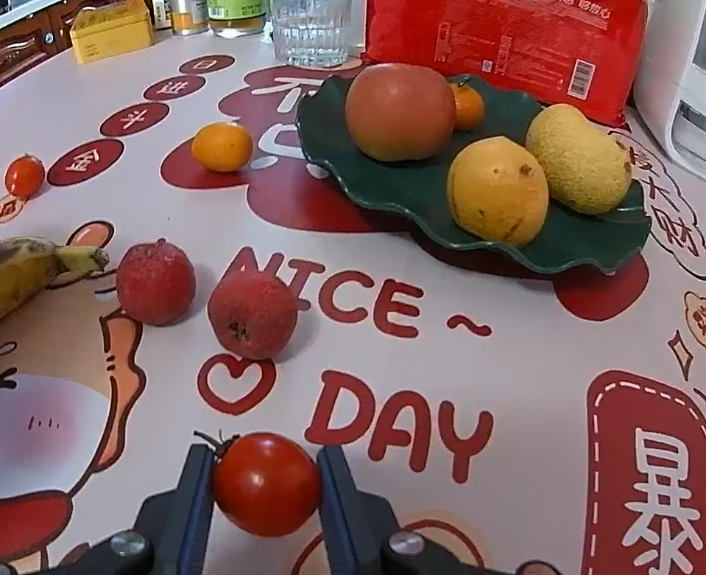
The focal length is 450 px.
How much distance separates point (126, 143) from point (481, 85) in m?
0.291

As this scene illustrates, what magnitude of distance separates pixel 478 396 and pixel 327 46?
366 millimetres

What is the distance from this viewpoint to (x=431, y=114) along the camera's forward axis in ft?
0.803

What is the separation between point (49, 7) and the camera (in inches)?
41.39

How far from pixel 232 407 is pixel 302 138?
6.13 inches

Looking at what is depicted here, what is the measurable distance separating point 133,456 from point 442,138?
23.1 centimetres

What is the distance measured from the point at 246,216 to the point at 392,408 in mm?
129

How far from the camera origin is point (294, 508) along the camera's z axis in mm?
100

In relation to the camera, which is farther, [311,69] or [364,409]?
[311,69]

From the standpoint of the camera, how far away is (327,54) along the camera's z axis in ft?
1.332

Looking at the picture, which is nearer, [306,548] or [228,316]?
[306,548]

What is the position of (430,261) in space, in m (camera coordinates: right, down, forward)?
(0.039, -0.013, 0.223)

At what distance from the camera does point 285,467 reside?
102 mm

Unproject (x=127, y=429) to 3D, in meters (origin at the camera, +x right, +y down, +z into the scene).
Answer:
(-0.082, 0.052, 0.145)

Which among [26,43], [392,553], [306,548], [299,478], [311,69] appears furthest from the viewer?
[26,43]

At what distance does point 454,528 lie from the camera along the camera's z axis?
0.136m

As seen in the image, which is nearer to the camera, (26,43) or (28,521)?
(28,521)

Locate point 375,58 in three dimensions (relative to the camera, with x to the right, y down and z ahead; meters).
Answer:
(0.032, -0.228, 0.409)

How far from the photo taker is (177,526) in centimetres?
7.5

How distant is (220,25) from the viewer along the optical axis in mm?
475

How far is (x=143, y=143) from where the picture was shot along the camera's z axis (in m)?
0.287

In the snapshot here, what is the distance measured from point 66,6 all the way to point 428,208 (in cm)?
165.0

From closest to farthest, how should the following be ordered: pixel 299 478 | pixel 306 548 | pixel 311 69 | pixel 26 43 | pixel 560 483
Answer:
pixel 299 478 < pixel 306 548 < pixel 560 483 < pixel 311 69 < pixel 26 43
